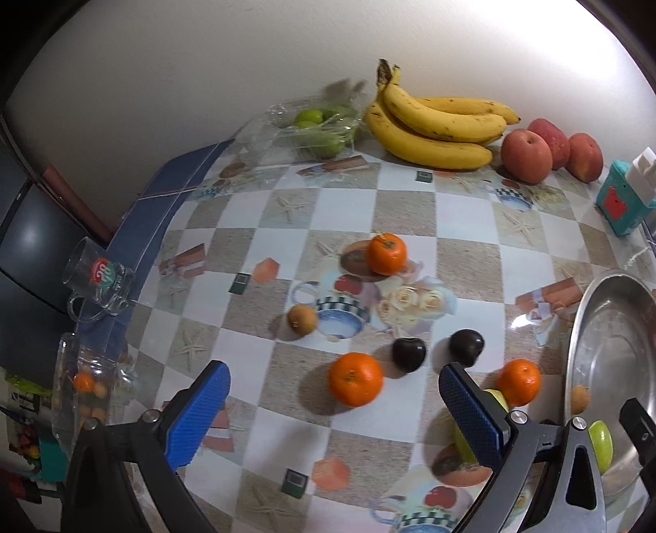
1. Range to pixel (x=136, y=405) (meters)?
Its depth is about 0.218 m.
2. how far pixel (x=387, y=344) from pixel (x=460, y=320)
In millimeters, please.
It's about 66 mm.
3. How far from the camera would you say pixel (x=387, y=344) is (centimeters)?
The camera is 19.9 cm from pixel (x=387, y=344).
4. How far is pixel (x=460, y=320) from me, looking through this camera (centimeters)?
Roughly 19.1 cm from the viewpoint.
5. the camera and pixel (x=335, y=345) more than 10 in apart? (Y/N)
N
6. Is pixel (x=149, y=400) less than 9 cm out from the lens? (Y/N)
N
